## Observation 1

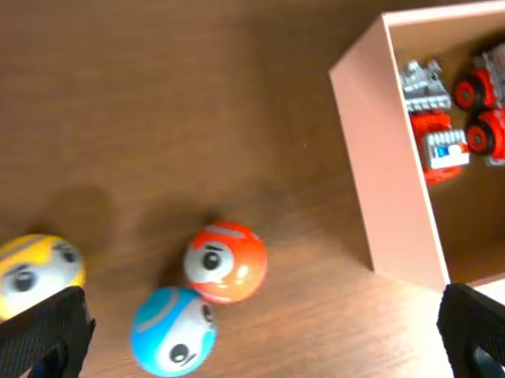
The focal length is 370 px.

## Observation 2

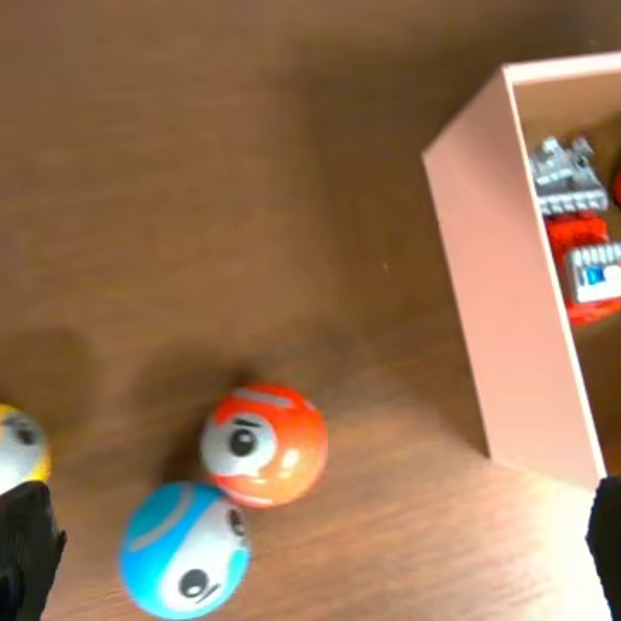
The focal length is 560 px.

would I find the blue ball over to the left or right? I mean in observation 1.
Left.
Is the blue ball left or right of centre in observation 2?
Left.
